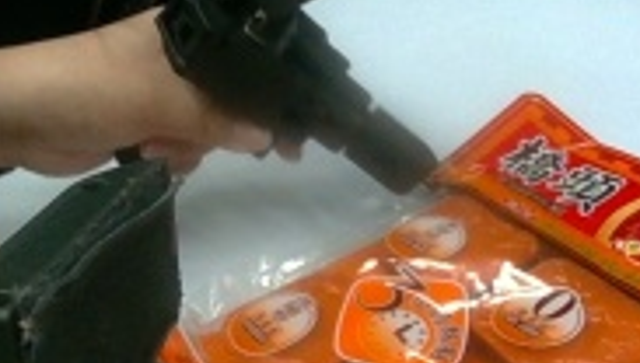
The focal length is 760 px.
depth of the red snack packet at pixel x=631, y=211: 34 cm.
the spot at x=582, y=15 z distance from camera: 56 cm.
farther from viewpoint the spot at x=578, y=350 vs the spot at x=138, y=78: The spot at x=138, y=78.
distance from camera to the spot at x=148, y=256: 9 cm.
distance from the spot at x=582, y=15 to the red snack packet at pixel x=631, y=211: 27 cm.
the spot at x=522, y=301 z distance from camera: 31 cm.
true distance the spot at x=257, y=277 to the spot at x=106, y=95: 11 cm.
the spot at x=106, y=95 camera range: 34 cm.
